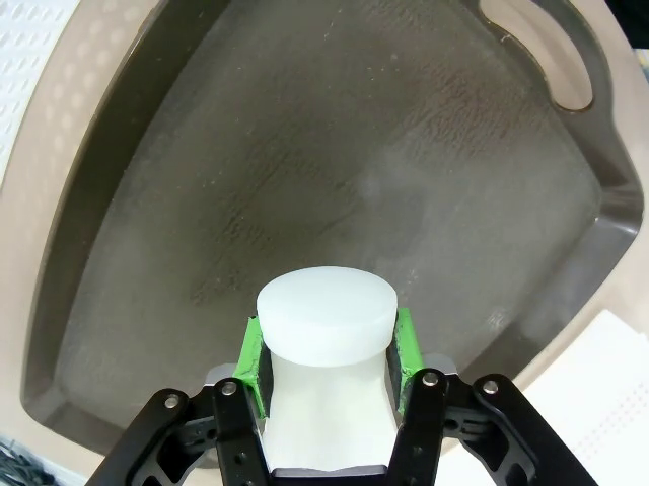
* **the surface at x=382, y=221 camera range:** 0.18 m
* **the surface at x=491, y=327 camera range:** 0.20 m
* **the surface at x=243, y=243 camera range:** 0.18 m
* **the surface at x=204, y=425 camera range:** 0.09 m
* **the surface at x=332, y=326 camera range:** 0.11 m
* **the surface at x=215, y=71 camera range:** 0.15 m
